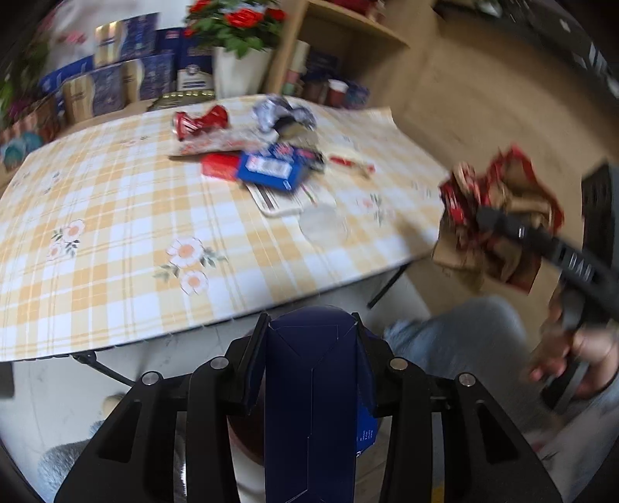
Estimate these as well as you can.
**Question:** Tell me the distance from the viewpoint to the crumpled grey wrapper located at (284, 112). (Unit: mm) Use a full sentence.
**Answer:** The z-distance from the camera to the crumpled grey wrapper located at (284, 112) is 337 millimetres.

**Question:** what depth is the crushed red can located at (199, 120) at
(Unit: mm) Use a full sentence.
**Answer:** The crushed red can located at (199, 120) appears at a camera distance of 329 millimetres.

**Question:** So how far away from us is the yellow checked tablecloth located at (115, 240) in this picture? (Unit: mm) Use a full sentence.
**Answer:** The distance from the camera to the yellow checked tablecloth located at (115, 240) is 201 millimetres.

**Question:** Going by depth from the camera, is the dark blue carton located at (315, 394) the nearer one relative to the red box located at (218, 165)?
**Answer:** yes

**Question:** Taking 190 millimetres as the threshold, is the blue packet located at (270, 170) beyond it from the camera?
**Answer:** yes

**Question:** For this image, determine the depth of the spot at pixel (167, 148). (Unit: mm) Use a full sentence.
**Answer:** From the viewpoint of this photo, the spot at pixel (167, 148) is 324 millimetres away.

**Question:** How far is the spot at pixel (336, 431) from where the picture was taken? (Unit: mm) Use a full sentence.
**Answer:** Relative to the camera, the spot at pixel (336, 431) sits at a depth of 78 millimetres.

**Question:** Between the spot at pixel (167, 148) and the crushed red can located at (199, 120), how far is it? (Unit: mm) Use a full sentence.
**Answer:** The estimated distance from the spot at pixel (167, 148) to the crushed red can located at (199, 120) is 73 millimetres.

